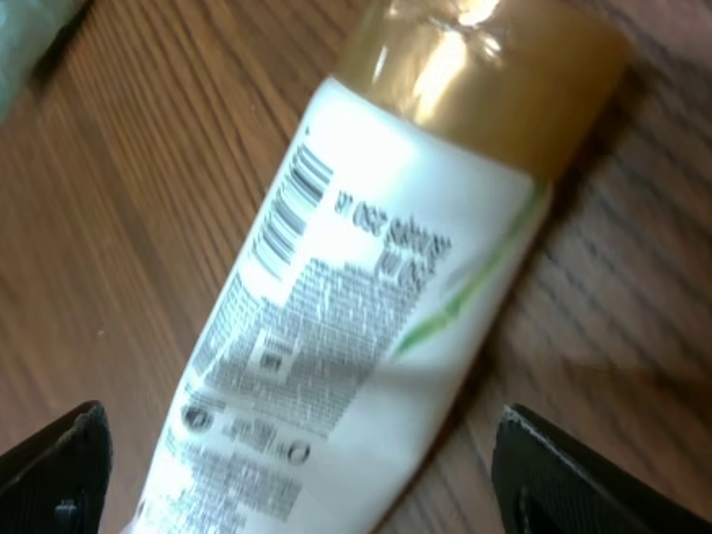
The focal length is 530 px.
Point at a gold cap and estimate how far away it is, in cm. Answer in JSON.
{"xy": [476, 54], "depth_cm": 8.9}
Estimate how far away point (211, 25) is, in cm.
17.3
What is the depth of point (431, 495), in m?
0.14
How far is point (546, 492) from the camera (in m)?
0.08
